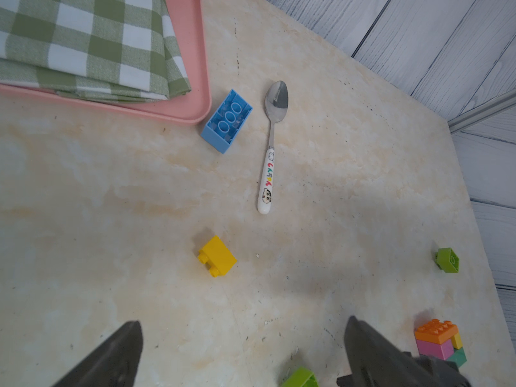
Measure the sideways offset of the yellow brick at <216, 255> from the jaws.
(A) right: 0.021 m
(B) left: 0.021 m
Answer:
(B)
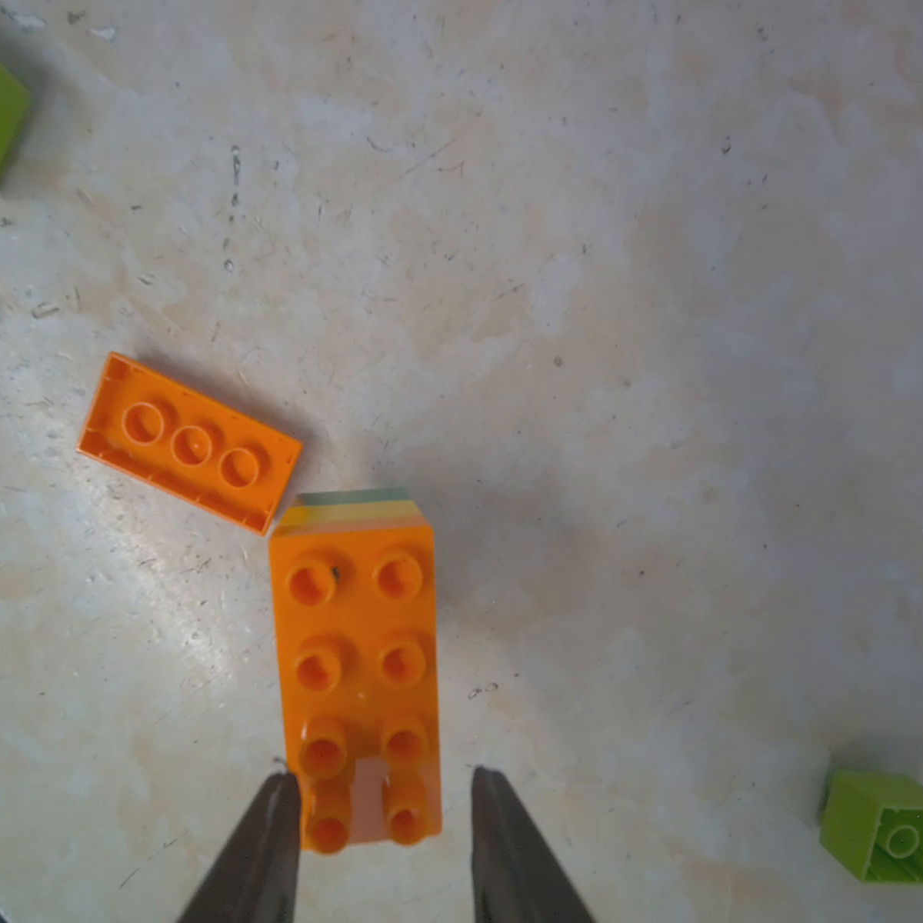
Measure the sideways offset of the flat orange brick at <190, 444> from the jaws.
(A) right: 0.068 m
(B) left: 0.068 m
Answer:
(B)
